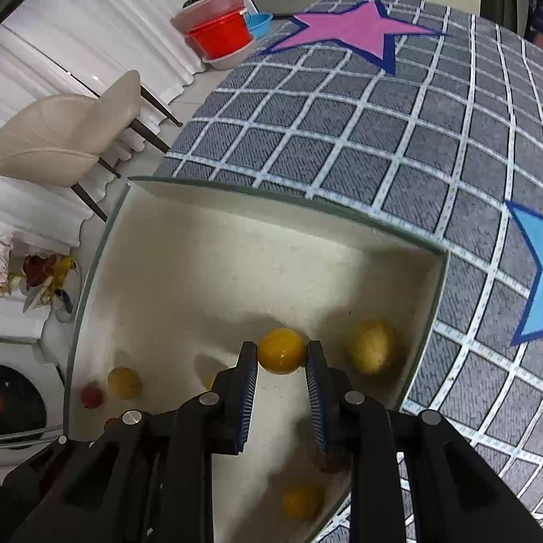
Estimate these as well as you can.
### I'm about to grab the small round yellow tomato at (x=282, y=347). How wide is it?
Best guess: 2 centimetres.

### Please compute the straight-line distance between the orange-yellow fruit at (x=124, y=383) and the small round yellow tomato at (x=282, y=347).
approx 12 centimetres

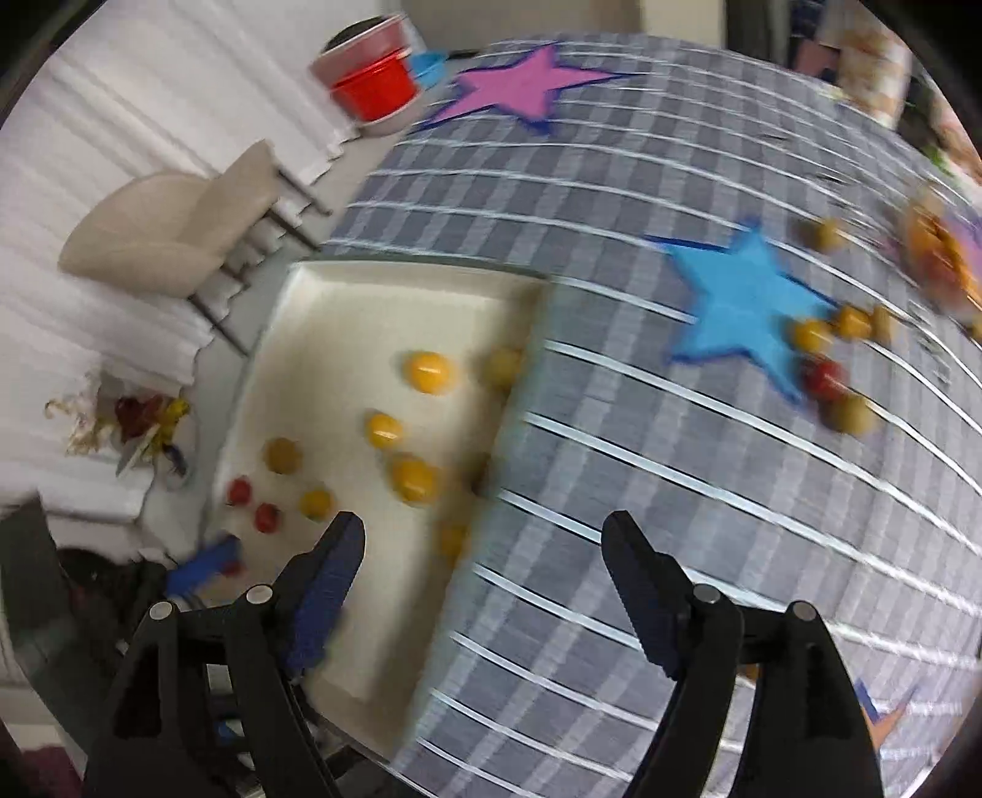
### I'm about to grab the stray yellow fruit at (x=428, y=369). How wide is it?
Best guess: 3 centimetres.

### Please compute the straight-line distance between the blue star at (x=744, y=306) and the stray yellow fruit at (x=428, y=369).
approx 19 centimetres

